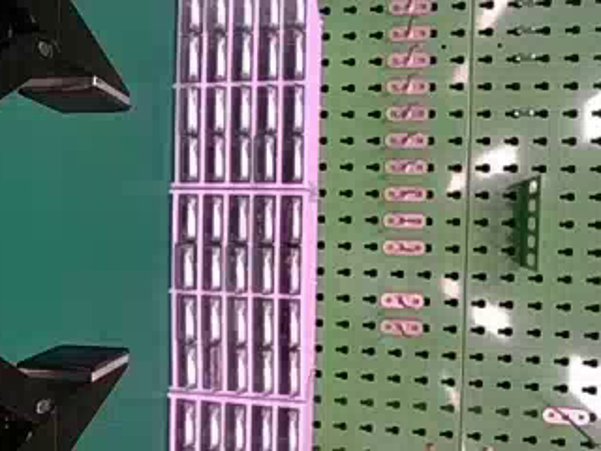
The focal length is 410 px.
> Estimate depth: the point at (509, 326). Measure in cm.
71.9 centimetres
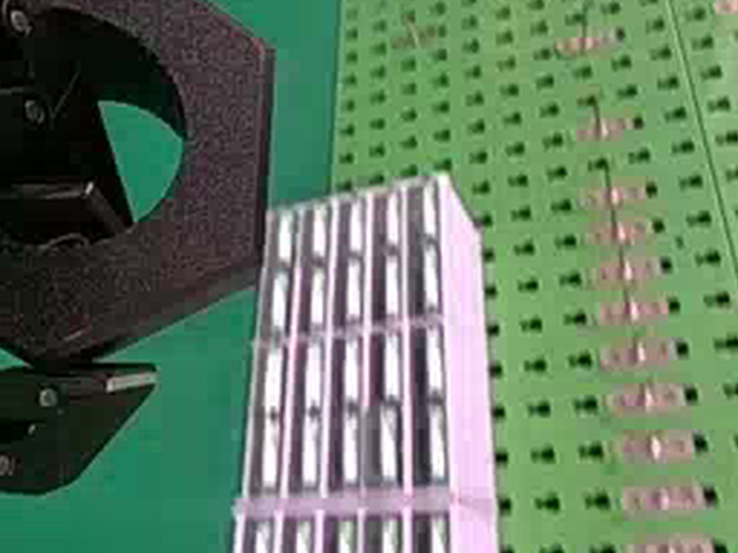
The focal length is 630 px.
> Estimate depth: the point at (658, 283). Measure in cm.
66.8 centimetres
